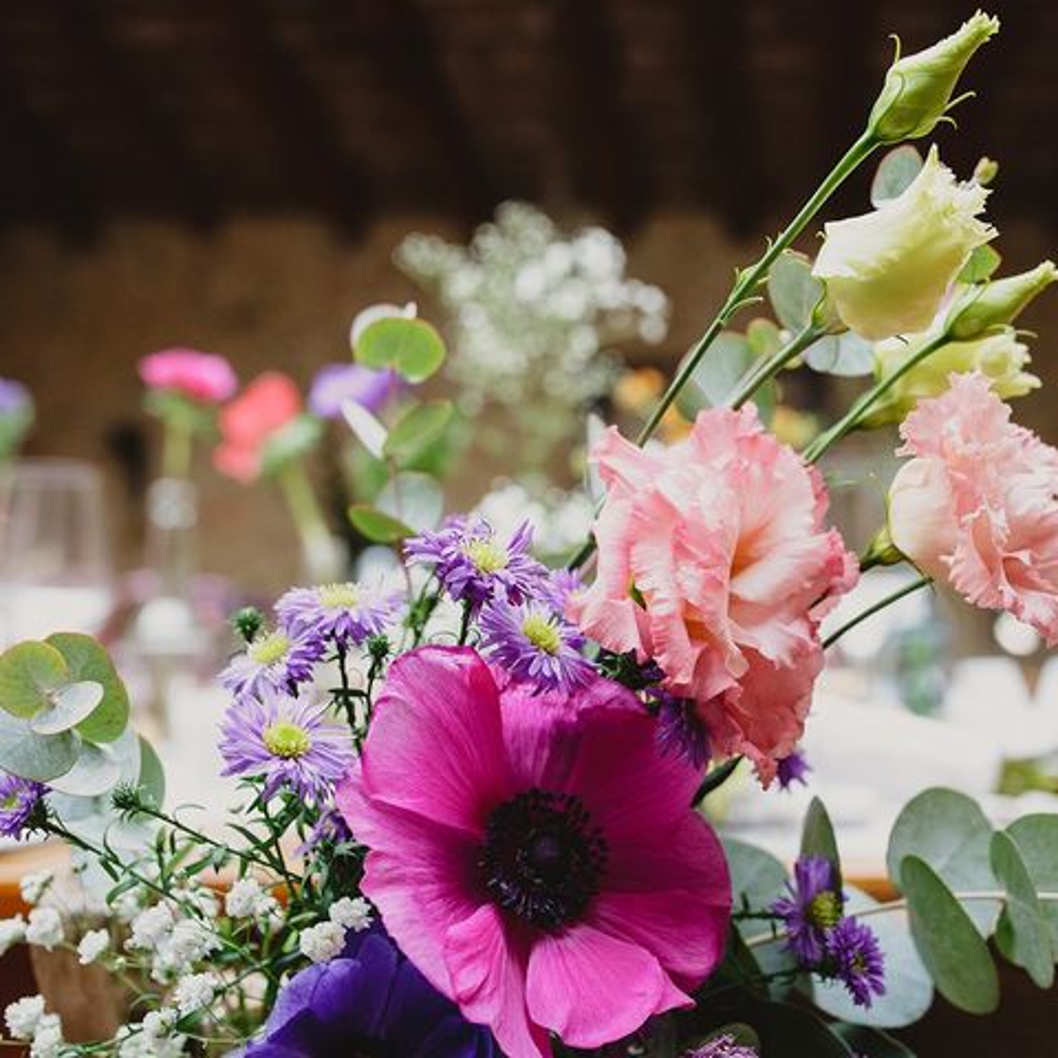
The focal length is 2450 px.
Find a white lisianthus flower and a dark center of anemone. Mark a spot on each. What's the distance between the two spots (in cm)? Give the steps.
White lisianthus flower: pixel (902, 254), depth ≈ 45.1 cm
Dark center of anemone: pixel (543, 858), depth ≈ 44.6 cm
Offset across the image ≈ 12.8 cm
Depth offset = 45.1 - 44.6 = 0.5 cm
Total distance = sqrt(offset across the image^2 + depth offset^2) = sqrt(12.8^2 + 0.5^2) = 12.8 cm
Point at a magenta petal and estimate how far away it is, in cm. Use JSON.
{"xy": [439, 739], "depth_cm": 43.4}
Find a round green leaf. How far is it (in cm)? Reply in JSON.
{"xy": [948, 940], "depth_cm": 48.2}
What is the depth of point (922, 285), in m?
0.453
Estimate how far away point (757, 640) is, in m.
0.428
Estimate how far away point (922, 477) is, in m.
0.457
